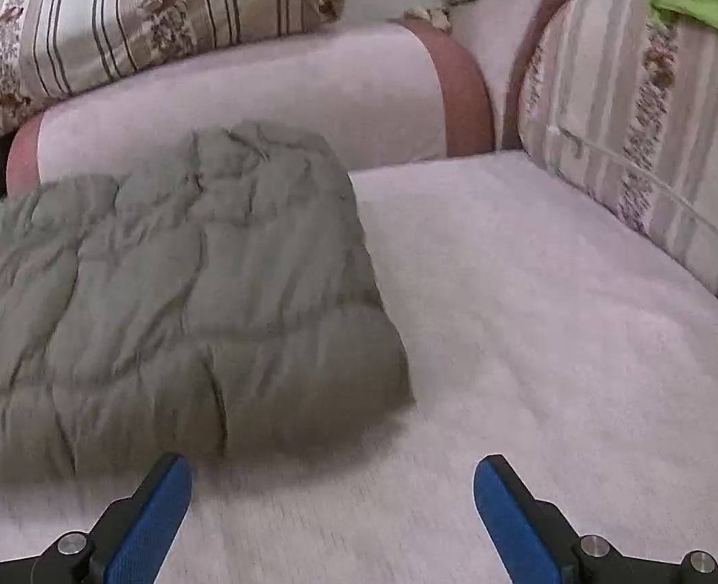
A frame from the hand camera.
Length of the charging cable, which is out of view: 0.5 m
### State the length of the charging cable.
0.5 m

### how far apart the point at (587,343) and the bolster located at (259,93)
0.517 metres

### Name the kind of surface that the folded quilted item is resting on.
A pale, soft, fabric-covered seat

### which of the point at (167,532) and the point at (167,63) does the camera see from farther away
the point at (167,63)

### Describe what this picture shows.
A folded grey-green quilted item lies on a pale upholstered surface with striped floral cushions around it, and two blue-padded gripper fingers reach in from the bottom.

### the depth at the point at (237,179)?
0.331 metres

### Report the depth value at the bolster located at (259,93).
0.541 metres

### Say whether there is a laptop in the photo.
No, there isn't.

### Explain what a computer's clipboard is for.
It temporarily holds copied or cut data so that it can be pasted somewhere else.

